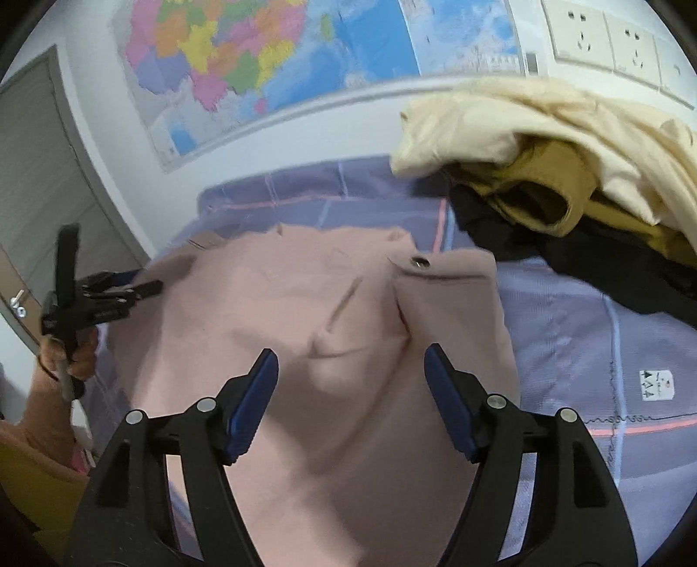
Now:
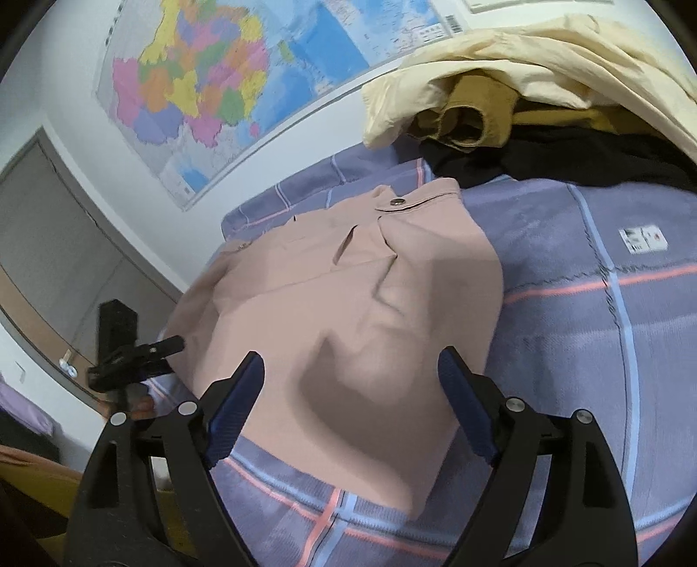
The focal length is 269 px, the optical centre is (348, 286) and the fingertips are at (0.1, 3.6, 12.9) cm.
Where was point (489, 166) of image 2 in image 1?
[528, 243]
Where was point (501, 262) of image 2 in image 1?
[521, 380]
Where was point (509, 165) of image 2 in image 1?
[552, 252]
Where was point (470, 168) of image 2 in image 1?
[510, 242]
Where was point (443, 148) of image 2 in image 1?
[483, 204]
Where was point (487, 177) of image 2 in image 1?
[522, 255]
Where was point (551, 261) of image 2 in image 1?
[572, 394]
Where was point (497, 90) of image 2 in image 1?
[583, 175]
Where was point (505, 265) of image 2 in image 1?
[526, 387]
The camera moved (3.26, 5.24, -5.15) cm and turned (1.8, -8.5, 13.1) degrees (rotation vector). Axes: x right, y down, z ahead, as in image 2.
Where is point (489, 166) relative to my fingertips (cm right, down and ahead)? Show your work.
Match in image 1: (528, 243)
Lens distortion: large, but it mostly cancels out here
With the camera's turn undone = (528, 243) rotated by (-1.8, 8.5, -13.1) degrees = (575, 198)
Parallax in x = 575 - 489 = 86 px
Pixels from centre = 575 - 348 = 227 px
Depth = (focal length * move right - pixels from centre * move ahead) / parallax = (269 * 3.26 - 227 * (-5.15)) / 86 = (876.94 - (-1169.05)) / 86 = 2045.99 / 86 = 23.8 cm
Right of the camera ~ 15.0 cm
Down from the camera ~ -12.8 cm
Offset = (right, down, depth) - fingertips = (15.0, -12.8, 23.8) - (0.1, 3.6, 12.9) = (14.9, -16.4, 10.9) cm
Between the fingers? no
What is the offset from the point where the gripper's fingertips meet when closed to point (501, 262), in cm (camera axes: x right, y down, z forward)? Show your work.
Match in image 1: (521, 380)
Lens distortion: too large to triangulate
Estimated depth ~ 16.7 cm
Right of the camera ~ 10.7 cm
Down from the camera ~ -1.7 cm
Offset = (right, down, depth) - fingertips = (10.7, -1.7, 16.7) - (0.1, 3.6, 12.9) = (10.6, -5.3, 3.8) cm
Between the fingers? no
